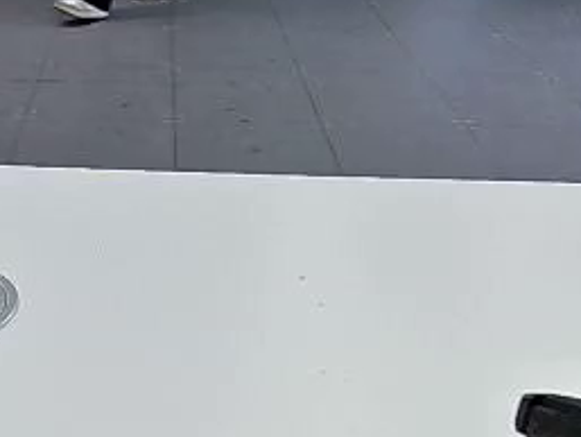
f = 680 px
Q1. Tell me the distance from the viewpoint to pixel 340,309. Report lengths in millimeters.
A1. 324 mm

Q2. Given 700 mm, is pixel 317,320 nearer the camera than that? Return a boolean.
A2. true

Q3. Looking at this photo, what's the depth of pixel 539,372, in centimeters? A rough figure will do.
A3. 30 cm

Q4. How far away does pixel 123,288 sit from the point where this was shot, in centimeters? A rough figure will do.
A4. 32 cm

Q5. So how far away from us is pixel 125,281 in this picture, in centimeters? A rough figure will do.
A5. 32 cm

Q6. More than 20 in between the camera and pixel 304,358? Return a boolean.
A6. false

